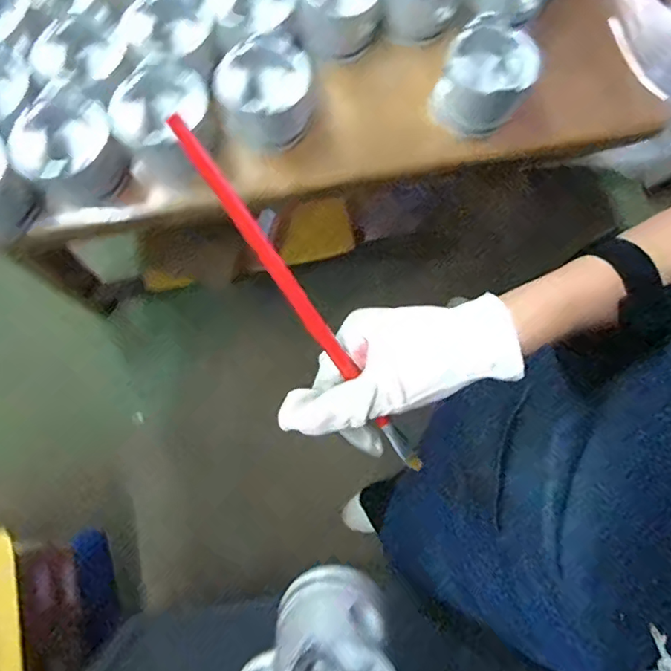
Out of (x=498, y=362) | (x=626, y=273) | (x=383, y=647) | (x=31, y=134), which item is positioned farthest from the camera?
(x=31, y=134)

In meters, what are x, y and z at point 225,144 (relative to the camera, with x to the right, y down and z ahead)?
(-0.123, -0.212, 0.540)

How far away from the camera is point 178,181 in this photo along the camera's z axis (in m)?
0.555

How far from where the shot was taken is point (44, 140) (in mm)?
471

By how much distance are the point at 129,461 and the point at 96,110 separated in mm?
1388

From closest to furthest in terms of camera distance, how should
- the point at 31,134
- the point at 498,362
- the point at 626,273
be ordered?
the point at 498,362
the point at 626,273
the point at 31,134

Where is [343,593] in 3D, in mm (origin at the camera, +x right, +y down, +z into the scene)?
(4, 201, 420)

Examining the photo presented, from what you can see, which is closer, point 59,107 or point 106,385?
point 59,107

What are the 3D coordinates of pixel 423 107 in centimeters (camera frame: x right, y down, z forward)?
(10.7, -28.4, 62.1)

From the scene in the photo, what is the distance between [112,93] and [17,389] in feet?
4.443

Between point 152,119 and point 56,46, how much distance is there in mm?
136

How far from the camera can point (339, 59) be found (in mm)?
575

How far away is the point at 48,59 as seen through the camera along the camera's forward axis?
50.1 centimetres

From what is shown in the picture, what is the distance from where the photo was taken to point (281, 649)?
1.322ft

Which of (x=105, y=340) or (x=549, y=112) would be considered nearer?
(x=549, y=112)

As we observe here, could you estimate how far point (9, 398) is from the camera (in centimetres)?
151.0

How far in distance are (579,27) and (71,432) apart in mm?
1642

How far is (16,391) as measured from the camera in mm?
1520

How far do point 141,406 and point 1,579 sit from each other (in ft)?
2.977

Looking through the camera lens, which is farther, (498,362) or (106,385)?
(106,385)

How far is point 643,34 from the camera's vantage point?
1339 mm

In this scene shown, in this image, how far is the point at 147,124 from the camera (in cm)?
50.4

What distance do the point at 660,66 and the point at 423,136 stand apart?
3.828 ft
